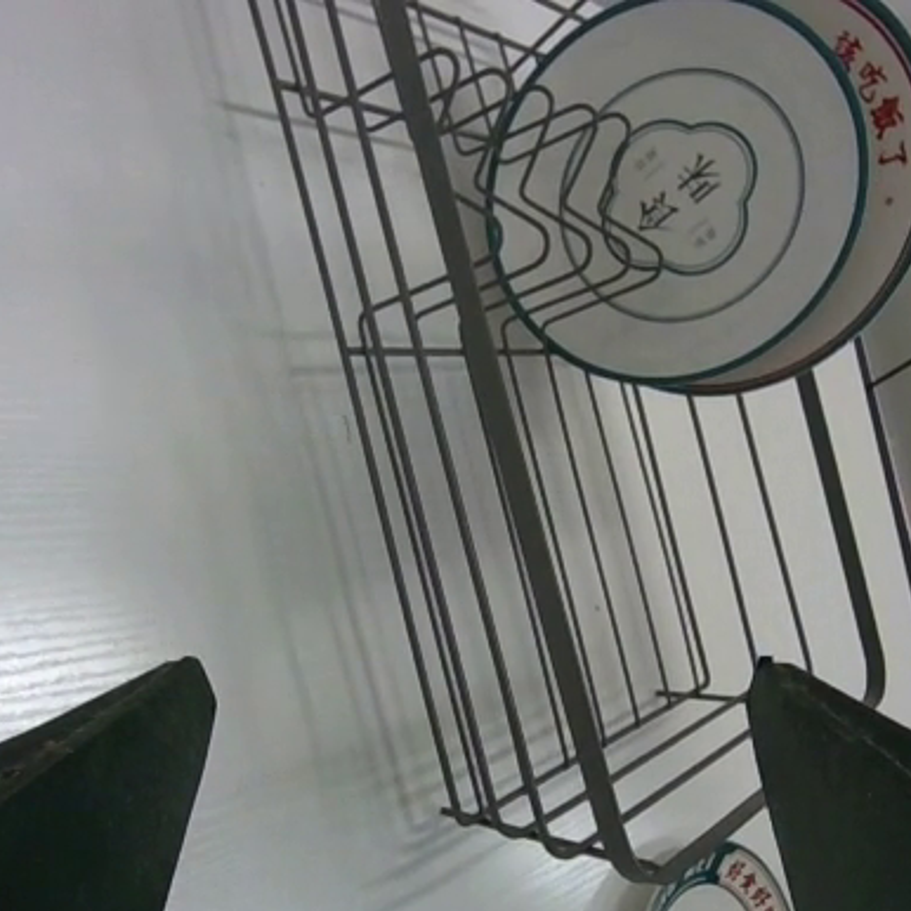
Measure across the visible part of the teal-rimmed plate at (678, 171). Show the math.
True size: about 17.9 cm
Edges: (487, 192), (864, 192)
Size in the image = 864 - 487 = 377 px
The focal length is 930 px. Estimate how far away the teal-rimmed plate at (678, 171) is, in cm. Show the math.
Depth = focal length * true size / size in the image = 930 * 17.9 / 377 = 44.2 cm
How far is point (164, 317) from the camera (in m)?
0.331
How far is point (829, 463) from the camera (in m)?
0.491
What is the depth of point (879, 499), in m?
0.832
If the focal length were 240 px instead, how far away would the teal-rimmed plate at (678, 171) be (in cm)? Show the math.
Depth = focal length * true size / size in the image = 240 * 17.9 / 377 = 11.4 cm
